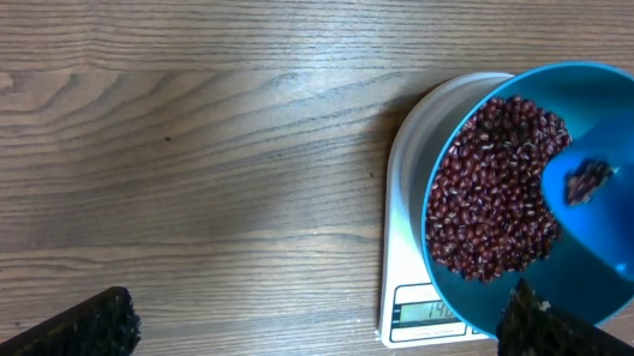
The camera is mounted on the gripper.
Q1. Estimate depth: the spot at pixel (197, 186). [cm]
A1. 28.8

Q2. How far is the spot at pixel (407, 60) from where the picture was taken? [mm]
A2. 293

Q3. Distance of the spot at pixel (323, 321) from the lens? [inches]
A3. 12.8

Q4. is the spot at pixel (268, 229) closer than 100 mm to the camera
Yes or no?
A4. No

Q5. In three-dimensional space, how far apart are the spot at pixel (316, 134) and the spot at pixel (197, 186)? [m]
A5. 0.095

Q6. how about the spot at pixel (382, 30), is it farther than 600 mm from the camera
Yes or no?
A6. No

